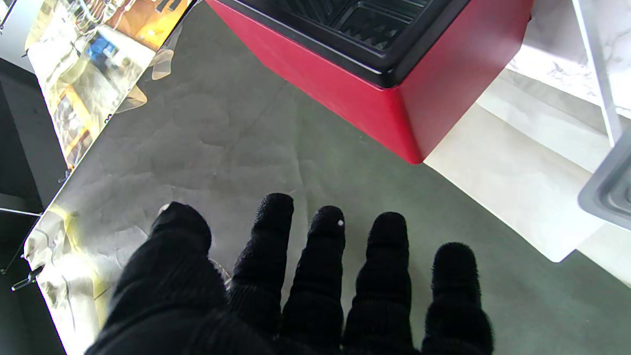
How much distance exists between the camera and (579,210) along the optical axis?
0.477 m

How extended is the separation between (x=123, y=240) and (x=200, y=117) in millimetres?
413

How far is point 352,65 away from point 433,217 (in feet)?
1.446

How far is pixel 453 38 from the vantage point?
22.1 cm

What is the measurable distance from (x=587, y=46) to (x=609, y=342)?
487 mm

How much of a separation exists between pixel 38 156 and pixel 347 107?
4.100 meters

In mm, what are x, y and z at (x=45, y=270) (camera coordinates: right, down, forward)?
(-884, 303, 887)

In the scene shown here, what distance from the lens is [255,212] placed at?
2.309 ft

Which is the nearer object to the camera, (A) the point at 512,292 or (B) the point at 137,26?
(A) the point at 512,292

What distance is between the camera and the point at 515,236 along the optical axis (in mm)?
516

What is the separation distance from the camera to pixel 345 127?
0.678 meters

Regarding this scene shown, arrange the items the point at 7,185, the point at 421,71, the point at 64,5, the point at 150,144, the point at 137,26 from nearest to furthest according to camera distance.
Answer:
the point at 421,71 → the point at 150,144 → the point at 137,26 → the point at 64,5 → the point at 7,185

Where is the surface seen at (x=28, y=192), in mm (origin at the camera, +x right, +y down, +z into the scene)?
(-2982, 155, 2836)

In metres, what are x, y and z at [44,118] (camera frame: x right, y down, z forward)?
(-3.305, -0.719, 3.366)

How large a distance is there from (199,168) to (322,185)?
1.150 feet

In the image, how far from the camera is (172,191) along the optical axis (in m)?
0.788

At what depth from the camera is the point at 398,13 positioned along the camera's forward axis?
0.425 metres

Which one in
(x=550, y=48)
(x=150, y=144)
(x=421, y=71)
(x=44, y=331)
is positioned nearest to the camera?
(x=421, y=71)

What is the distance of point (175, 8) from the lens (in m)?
1.366

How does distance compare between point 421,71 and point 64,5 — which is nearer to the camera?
point 421,71

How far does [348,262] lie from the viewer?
0.610 metres

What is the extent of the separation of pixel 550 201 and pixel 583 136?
11.4 cm

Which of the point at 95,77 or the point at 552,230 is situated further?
the point at 95,77
